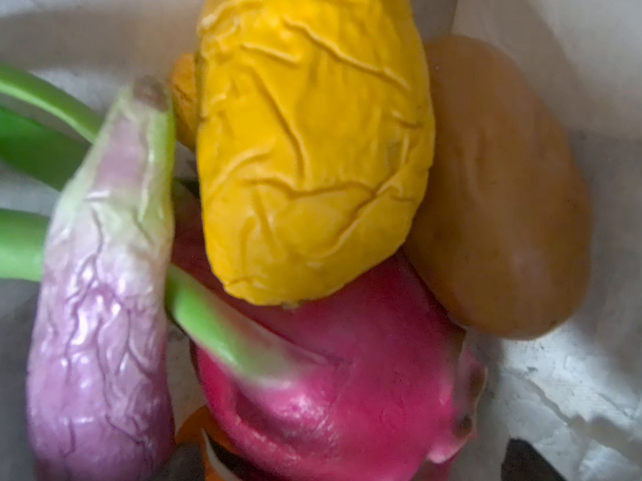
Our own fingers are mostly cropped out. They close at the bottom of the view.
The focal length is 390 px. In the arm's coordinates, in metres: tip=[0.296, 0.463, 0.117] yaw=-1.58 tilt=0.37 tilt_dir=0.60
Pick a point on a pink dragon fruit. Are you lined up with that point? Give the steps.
Pink dragon fruit: pixel (332, 388)
Where the gripper would land: (355, 436)
Gap right in the picture ≈ -0.007 m
Gap up in the picture ≈ 0.013 m
Picture right, in the arm's axes = (cos(yaw), sin(yaw)) = (cos(-1.58), sin(-1.58)) = (-0.009, -1.000)
Picture up, in the arm's axes = (-sin(yaw), cos(yaw)) = (1.000, -0.009)
Move = gap right × picture right + gap up × picture up = -0.007 × (-0.009, -1.000) + 0.013 × (1.000, -0.009) = (0.013, 0.007) m
New position = tip + move = (0.296, 0.463) + (0.013, 0.007) = (0.309, 0.470) m
Distance to move = √(0.013² + 0.007²) = 0.015 m
Lined up (within 0.02 m)? 0.015 < 0.02, so yes
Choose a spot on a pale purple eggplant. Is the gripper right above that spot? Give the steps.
Pale purple eggplant: pixel (100, 316)
Where the gripper would land: (355, 436)
Gap right in the picture ≈ -0.049 m
Gap up in the picture ≈ 0.038 m
Picture right, in the arm's axes = (cos(yaw), sin(yaw)) = (cos(-1.58), sin(-1.58)) = (-0.009, -1.000)
Picture up, in the arm's axes = (-sin(yaw), cos(yaw)) = (1.000, -0.009)
Move = gap right × picture right + gap up × picture up = -0.049 × (-0.009, -1.000) + 0.038 × (1.000, -0.009) = (0.038, 0.049) m
New position = tip + move = (0.296, 0.463) + (0.038, 0.049) = (0.334, 0.512) m
Distance to move = √(0.038² + 0.049²) = 0.062 m
Lined up (within 0.02 m)? 0.062 ≥ 0.02, so no
